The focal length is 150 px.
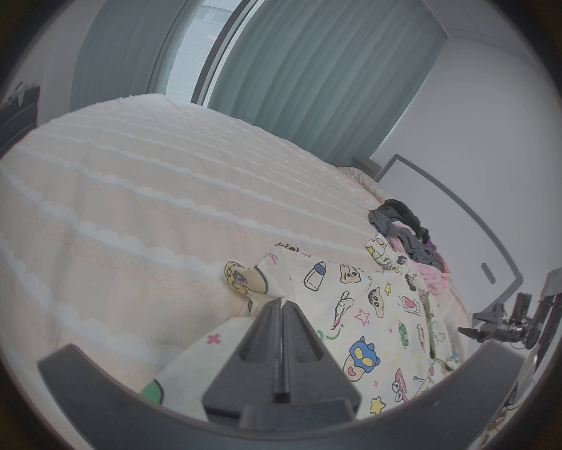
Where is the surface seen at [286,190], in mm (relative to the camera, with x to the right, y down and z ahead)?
(14, -76, 333)

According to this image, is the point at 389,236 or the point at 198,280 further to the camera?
the point at 389,236

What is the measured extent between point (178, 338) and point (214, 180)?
220mm

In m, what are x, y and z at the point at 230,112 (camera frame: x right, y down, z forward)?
(-0.399, -0.913, 1.019)

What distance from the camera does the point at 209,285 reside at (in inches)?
4.59

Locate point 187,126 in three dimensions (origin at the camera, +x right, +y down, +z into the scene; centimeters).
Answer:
(-28.2, -30.0, 36.5)

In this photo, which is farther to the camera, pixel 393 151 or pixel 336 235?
pixel 393 151

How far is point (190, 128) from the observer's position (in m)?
0.357

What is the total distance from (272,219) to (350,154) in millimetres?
1678

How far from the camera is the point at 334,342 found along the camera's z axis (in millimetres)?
117

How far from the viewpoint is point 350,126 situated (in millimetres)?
1254

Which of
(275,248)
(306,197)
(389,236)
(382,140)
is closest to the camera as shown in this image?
(275,248)

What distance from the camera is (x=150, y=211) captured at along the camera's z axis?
0.133 m

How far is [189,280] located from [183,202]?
102mm

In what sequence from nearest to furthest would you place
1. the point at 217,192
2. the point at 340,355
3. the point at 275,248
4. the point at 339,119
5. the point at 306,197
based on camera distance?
1. the point at 340,355
2. the point at 275,248
3. the point at 217,192
4. the point at 306,197
5. the point at 339,119

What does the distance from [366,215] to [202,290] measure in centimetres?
58.8

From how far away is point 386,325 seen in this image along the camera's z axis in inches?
6.59

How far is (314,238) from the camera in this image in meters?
0.248

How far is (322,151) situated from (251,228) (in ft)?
4.823

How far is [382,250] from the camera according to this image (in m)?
0.341

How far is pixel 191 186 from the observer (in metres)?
0.194

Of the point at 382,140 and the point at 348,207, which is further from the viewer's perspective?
the point at 382,140

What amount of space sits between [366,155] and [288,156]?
4.683 feet
